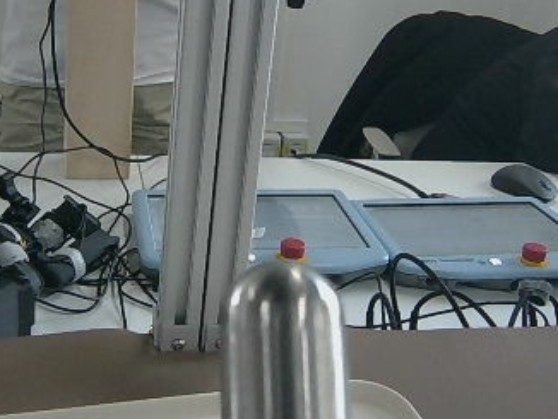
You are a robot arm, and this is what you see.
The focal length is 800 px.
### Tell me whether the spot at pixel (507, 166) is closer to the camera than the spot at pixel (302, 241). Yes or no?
no

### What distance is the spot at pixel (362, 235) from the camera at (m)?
around 1.02 metres

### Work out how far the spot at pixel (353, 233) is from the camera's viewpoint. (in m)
around 1.03 metres

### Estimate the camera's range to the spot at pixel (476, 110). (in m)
around 1.67 metres

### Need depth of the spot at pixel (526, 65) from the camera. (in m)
around 1.61 metres

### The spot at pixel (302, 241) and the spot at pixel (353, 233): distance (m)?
around 0.11 metres

